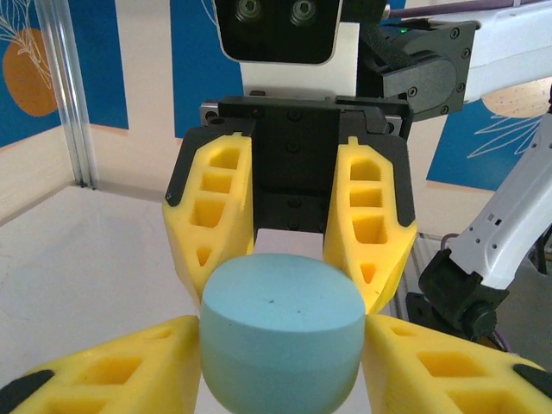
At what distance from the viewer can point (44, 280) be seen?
51.3cm

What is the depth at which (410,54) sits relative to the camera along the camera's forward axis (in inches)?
8.27

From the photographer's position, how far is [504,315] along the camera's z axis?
56.0cm

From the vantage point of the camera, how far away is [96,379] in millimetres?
65

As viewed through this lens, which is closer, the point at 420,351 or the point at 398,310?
the point at 420,351

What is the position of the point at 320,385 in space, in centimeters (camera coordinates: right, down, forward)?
(0.9, 3.6, 6.8)

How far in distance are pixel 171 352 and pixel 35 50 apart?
80.2 cm

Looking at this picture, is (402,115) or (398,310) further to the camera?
(398,310)

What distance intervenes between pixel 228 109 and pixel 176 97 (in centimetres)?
62.3

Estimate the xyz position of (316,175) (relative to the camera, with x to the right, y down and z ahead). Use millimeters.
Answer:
(18, -14, 158)

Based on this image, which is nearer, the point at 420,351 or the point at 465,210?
the point at 420,351

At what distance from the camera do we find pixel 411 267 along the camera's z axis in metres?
0.634

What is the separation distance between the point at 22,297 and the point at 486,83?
0.610m

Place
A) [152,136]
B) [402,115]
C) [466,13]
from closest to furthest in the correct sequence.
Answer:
[402,115]
[466,13]
[152,136]

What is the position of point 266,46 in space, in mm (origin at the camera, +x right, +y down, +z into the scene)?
(-3, -58, 122)

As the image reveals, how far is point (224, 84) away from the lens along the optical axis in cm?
67.5

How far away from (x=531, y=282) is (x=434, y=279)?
37.4 cm

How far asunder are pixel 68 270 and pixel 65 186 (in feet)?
1.085

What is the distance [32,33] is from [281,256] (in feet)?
2.594

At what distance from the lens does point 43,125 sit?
0.697 meters

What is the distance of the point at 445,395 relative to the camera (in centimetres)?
5.5

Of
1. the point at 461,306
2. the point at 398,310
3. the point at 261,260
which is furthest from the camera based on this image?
the point at 398,310

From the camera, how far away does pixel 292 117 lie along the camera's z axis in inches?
5.63
